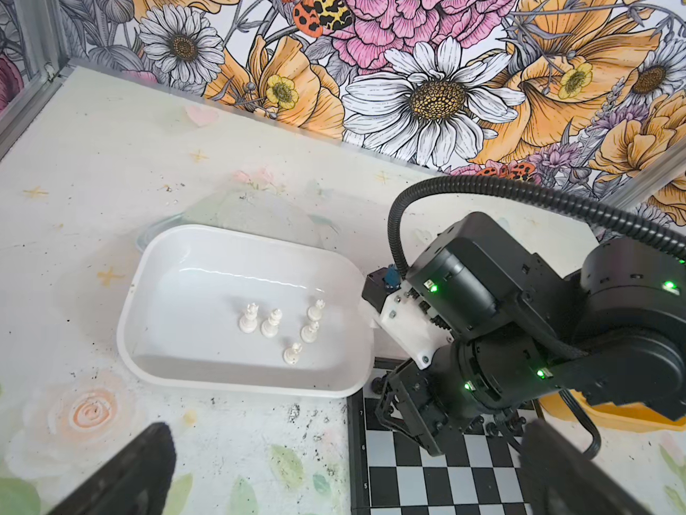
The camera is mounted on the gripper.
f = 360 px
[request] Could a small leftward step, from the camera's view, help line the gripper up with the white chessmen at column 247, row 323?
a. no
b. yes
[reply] b
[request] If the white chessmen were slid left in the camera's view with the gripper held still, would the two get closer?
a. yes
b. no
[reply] b
